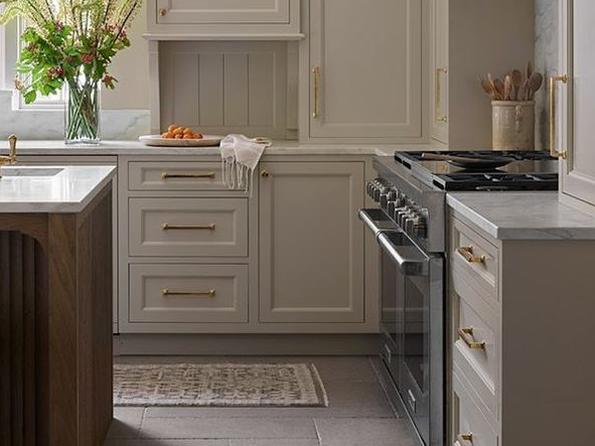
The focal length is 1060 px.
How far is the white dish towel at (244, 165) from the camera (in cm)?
444.1
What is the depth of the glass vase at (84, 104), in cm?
462.5
